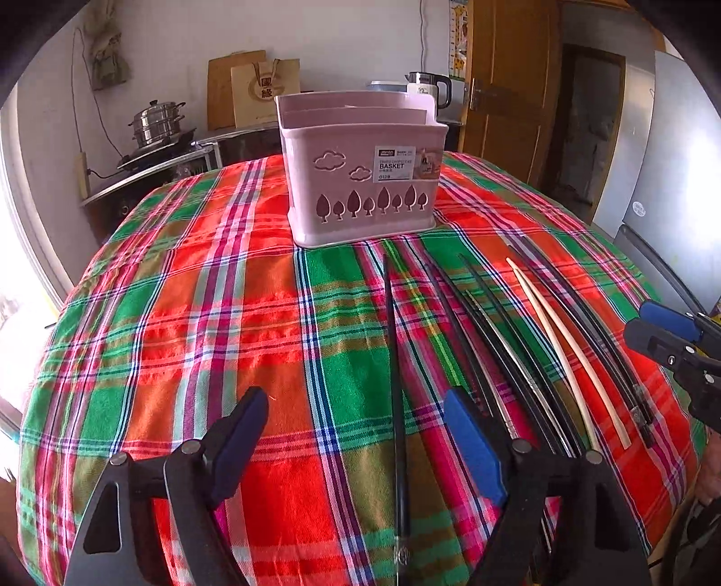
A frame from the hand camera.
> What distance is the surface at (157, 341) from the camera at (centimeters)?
16.5 cm
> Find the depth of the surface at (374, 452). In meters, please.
0.123 m
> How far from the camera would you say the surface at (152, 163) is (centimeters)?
79.2 cm
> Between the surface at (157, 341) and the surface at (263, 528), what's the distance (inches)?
5.9 in
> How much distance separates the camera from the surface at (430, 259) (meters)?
0.227 m
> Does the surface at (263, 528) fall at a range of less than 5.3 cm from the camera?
No
